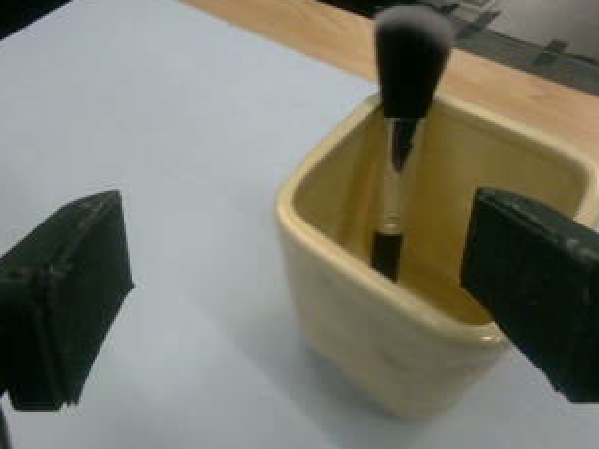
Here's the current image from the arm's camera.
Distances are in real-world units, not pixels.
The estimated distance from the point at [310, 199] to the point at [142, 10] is 0.395 m.
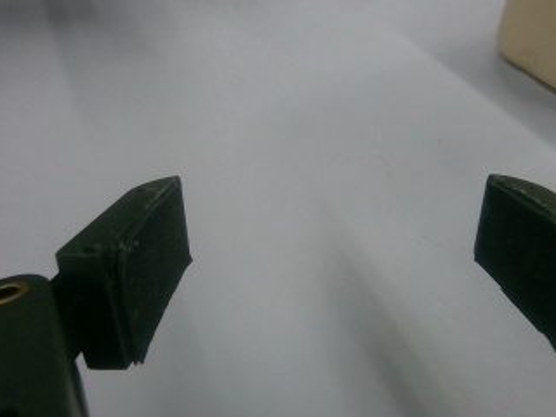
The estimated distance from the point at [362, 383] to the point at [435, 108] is 0.156 m.
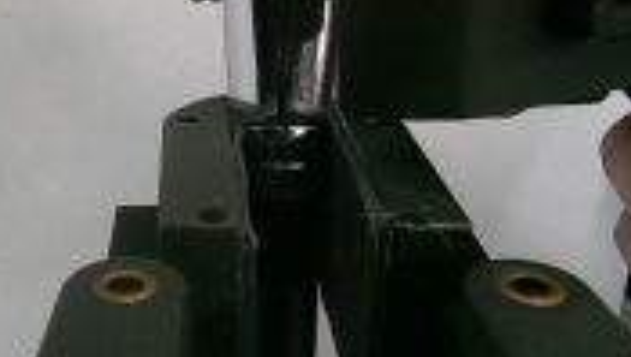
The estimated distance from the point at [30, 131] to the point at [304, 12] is 0.143 m.
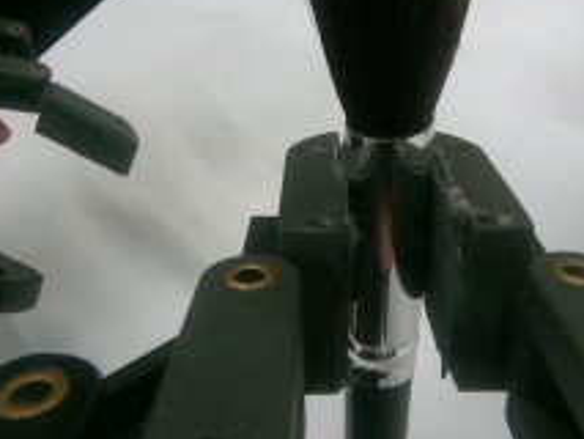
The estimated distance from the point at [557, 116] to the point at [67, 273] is 0.248 m.
